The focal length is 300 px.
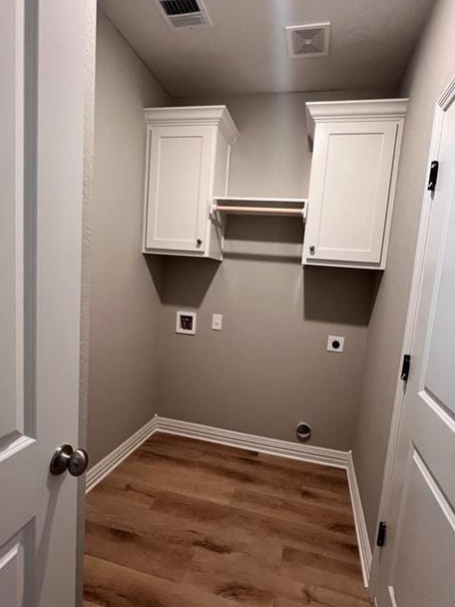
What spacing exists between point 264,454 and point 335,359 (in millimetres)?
968

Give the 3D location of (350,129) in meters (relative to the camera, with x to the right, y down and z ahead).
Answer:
(0.76, -1.06, 1.84)

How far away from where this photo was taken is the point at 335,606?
4.09ft

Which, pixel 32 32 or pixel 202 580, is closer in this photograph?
pixel 32 32

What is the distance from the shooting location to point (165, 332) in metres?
2.64

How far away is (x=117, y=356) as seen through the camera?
2145mm

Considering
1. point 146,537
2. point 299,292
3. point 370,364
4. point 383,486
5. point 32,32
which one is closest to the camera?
point 32,32

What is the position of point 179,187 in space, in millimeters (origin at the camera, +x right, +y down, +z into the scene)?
(-334, -821, 2206)

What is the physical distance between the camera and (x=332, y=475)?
216 centimetres

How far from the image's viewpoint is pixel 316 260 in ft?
6.48

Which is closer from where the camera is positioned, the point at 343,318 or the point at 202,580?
the point at 202,580

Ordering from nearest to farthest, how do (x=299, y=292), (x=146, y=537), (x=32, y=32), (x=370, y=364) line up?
1. (x=32, y=32)
2. (x=146, y=537)
3. (x=370, y=364)
4. (x=299, y=292)

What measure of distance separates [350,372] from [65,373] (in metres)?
2.03

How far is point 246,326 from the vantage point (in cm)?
244

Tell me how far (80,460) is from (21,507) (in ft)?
0.41

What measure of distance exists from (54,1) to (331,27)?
1590 millimetres

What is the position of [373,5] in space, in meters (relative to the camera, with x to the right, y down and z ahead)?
(0.71, -1.42, 1.45)

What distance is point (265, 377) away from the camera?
2420 mm

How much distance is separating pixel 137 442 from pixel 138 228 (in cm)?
168

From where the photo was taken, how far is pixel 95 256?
184cm

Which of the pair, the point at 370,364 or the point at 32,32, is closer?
the point at 32,32

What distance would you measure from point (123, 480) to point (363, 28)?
3022 millimetres

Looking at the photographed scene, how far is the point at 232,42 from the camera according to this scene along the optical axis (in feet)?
5.90
